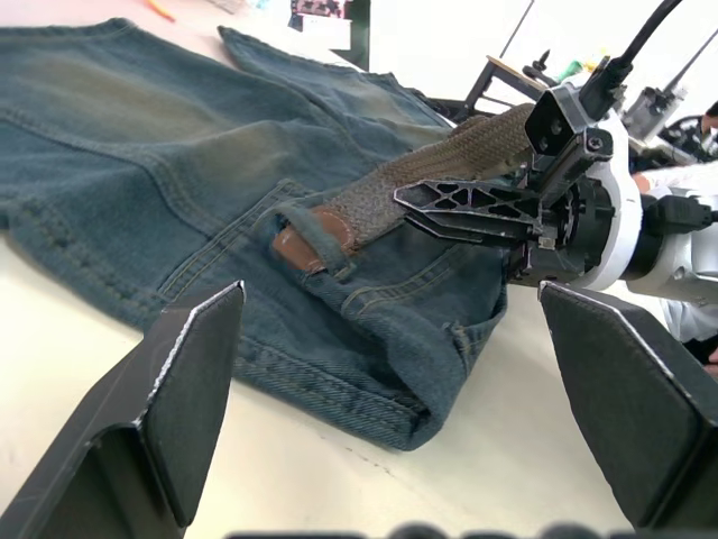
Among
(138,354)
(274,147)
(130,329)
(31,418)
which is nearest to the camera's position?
(138,354)

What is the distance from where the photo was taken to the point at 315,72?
537 millimetres

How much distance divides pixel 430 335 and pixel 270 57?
1.381 ft

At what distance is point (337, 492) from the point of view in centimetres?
15.1

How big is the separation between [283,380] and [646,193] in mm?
207

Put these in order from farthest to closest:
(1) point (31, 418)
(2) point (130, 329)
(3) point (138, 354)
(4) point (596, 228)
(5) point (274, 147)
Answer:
(5) point (274, 147), (4) point (596, 228), (2) point (130, 329), (1) point (31, 418), (3) point (138, 354)

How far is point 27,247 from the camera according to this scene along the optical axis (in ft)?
0.54

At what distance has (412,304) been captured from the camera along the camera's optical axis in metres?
0.21

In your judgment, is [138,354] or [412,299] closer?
[138,354]

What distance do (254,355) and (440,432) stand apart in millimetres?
87

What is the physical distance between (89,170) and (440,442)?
201mm

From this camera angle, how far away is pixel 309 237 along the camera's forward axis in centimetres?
21.4

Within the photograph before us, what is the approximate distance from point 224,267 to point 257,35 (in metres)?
0.48

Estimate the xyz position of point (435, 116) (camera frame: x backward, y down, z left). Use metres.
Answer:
(-0.625, -0.208, -0.109)

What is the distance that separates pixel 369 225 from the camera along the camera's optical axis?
23.2 centimetres

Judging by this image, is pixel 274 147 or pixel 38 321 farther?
pixel 274 147

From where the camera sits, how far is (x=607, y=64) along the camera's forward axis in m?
0.20

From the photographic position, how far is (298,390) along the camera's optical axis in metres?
0.17

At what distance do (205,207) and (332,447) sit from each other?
13.5 centimetres

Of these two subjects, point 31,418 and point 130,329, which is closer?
point 31,418

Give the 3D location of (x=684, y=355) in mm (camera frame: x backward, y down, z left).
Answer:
(-67, 14, -50)

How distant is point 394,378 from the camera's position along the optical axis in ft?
0.61

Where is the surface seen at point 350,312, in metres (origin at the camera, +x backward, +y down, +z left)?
(-0.192, 0.021, 0.003)
